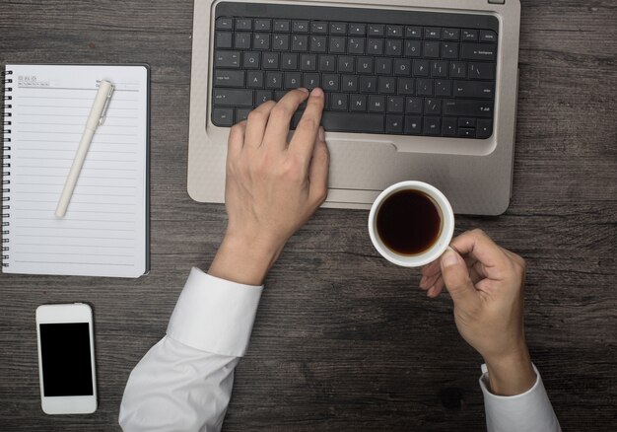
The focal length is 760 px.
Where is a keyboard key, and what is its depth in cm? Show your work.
Location: (352, 122)
Edge pixels: (321, 120), (382, 124)
Apparent size = √((382 − 321)² + (124 − 120)²) = 61 px
True size ≈ 6.1 cm
Distance from the camera = focal length × true size ÷ apparent size = 760 × 6.1 ÷ 61 = 76.0 cm
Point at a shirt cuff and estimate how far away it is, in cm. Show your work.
Location: (215, 315)
Edge pixels: (171, 316), (256, 312)
Apparent size = √((256 − 171)² + (316 − 312)²) = 85 px
True size ≈ 8.3 cm
Distance from the camera = focal length × true size ÷ apparent size = 760 × 8.3 ÷ 85 = 74.2 cm
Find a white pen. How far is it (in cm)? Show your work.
Location: (85, 143)
Edge pixels: (57, 216), (107, 81)
Apparent size = √((107 − 57)² + (216 − 81)²) = 144 px
True size ≈ 14.8 cm
Distance from the camera = focal length × true size ÷ apparent size = 760 × 14.8 ÷ 144 = 78.1 cm
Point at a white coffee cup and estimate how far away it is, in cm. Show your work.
Location: (441, 237)
Edge pixels: (388, 260), (441, 191)
Apparent size = √((441 − 388)² + (260 − 191)²) = 87 px
True size ≈ 7.9 cm
Distance from the camera = focal length × true size ÷ apparent size = 760 × 7.9 ÷ 87 = 69.0 cm
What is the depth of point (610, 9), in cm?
80.5
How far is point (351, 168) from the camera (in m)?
0.769
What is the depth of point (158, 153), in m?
0.803
